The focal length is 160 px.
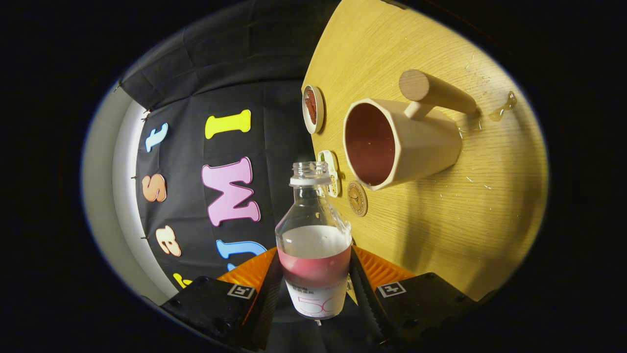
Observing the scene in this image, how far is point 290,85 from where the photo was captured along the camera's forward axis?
85.3cm

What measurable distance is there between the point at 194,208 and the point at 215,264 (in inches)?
15.42

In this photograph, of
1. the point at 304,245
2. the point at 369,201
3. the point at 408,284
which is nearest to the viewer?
the point at 408,284

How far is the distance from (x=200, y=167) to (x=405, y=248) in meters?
0.961

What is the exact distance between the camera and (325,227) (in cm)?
10.7

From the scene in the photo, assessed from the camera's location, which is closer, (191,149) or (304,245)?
(304,245)

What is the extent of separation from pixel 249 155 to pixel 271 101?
406 mm

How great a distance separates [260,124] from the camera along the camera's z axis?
79.1cm

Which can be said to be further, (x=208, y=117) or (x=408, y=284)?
(x=208, y=117)

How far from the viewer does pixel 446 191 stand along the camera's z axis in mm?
137

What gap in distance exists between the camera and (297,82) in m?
0.864

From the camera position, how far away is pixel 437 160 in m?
0.094

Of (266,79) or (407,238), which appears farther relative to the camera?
(266,79)

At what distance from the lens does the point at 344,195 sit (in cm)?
45.6

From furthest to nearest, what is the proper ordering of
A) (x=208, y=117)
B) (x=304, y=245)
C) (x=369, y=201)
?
(x=208, y=117) → (x=369, y=201) → (x=304, y=245)

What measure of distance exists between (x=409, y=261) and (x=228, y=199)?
799 mm

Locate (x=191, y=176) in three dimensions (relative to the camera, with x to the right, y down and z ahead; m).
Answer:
(-0.708, -0.040, 0.697)

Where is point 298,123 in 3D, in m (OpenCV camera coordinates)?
(-0.111, -0.378, 0.828)

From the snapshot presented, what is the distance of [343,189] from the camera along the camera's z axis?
18.52 inches

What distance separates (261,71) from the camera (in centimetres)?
73.6

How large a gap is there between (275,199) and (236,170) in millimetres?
265

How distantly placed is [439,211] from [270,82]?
1153mm

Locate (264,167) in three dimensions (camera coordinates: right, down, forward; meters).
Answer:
(-0.267, -0.089, 0.771)
